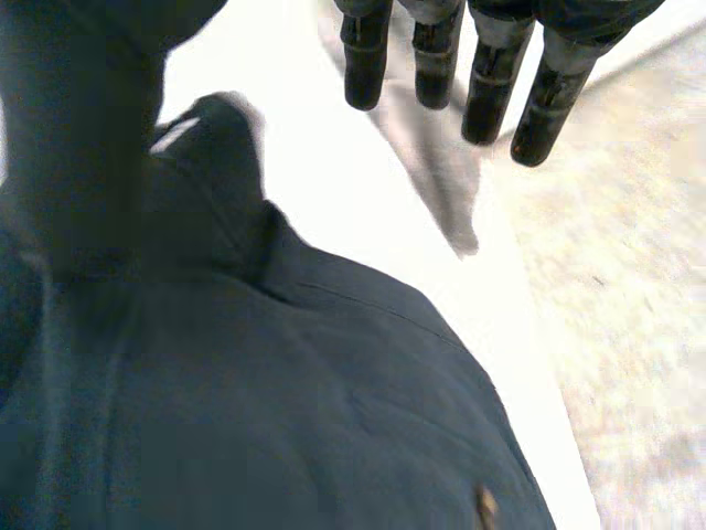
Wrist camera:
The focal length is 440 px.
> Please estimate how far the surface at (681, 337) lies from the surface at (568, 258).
18.4 cm
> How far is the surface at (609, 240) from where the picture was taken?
64.6 cm
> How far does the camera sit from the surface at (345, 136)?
38.1 cm
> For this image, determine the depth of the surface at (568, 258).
67.8 cm
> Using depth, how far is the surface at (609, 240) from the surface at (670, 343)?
17.1 cm
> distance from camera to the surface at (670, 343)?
54.5 cm
